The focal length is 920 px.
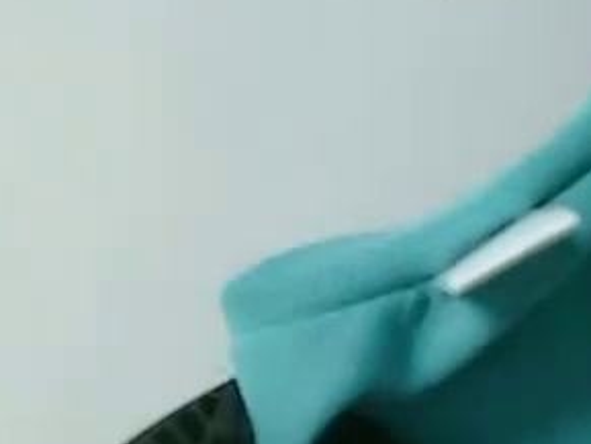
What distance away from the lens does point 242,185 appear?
616 millimetres

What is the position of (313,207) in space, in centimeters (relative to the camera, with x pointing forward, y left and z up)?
(62.6, -1.3, 1.0)

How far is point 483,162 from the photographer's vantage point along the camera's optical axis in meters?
0.643

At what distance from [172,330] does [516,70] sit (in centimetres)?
29.3

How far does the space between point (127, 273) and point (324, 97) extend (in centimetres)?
17.5

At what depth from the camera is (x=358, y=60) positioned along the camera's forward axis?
616 mm

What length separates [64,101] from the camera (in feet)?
1.947

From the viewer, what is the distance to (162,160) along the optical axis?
1.989 feet

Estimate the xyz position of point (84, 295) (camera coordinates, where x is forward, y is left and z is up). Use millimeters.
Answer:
(609, 138, -48)

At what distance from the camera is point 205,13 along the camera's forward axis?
59.7 cm

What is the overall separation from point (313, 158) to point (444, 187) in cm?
9.5

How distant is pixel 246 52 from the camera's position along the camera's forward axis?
60.5 centimetres

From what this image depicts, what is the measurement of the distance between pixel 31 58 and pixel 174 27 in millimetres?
91

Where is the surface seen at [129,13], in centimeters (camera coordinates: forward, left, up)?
(59.0, 10.4, 13.1)

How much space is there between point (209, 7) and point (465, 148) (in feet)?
0.645

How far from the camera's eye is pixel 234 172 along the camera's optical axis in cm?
61.5

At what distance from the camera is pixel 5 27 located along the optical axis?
58.1 cm

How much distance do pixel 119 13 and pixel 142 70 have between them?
1.47 inches
